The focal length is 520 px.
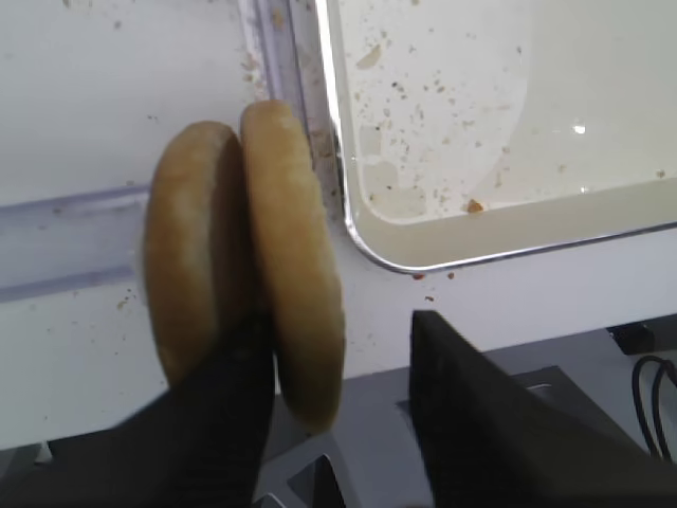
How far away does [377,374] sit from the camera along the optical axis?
236 mm

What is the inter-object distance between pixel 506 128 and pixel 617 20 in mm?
55

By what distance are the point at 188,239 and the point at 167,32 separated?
0.095 m

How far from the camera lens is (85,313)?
0.656 ft

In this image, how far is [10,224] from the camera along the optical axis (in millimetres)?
183

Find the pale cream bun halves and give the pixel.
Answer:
(245,254)

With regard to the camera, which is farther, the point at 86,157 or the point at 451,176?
the point at 451,176

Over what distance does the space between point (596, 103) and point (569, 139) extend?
0.016 metres

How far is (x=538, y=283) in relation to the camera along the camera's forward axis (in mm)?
232

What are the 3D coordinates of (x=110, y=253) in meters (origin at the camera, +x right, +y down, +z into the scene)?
(-0.085, 0.009, 0.193)

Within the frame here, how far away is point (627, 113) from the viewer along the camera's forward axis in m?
0.208

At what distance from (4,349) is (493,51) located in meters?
0.215

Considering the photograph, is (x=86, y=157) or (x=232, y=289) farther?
(x=86, y=157)

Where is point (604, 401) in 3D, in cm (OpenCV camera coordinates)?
(21.6, 14.0, 42.6)

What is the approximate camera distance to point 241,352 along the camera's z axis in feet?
0.314

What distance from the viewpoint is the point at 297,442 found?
0.409 meters

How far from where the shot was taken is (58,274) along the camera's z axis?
192 mm

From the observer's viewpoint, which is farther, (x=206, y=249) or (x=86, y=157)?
(x=86, y=157)
